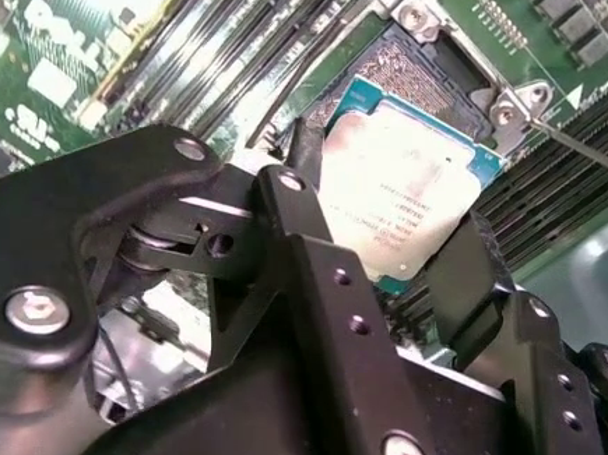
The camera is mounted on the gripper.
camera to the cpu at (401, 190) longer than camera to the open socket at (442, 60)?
Nope.
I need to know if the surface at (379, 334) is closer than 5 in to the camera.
Yep.
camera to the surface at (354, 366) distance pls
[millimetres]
About 72 mm.
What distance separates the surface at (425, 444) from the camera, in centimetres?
About 6.6 cm.
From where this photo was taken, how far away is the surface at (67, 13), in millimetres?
About 186 mm.
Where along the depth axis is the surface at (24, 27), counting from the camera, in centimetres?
About 18.9 cm.
